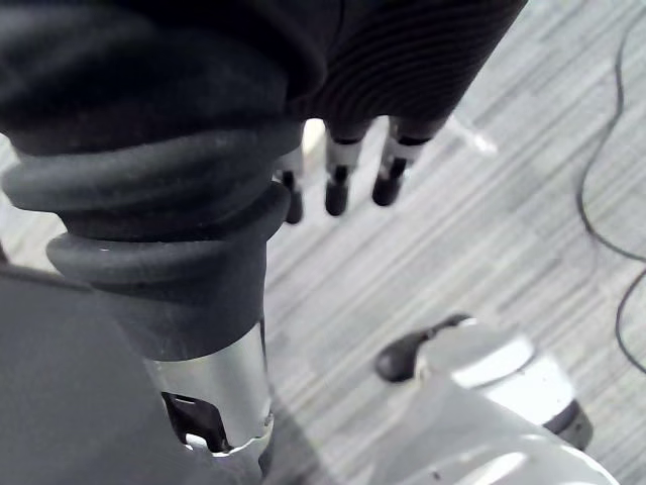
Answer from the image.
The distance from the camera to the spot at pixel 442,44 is 0.07 m.
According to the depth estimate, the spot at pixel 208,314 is 0.07 m from the camera.
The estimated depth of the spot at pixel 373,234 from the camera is 0.62 m.
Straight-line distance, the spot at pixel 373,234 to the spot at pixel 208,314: 0.57 m.
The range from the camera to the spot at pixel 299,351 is 0.62 m.
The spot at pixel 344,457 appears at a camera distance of 0.56 m.
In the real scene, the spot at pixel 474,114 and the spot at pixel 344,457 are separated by 0.70 m, point to point.
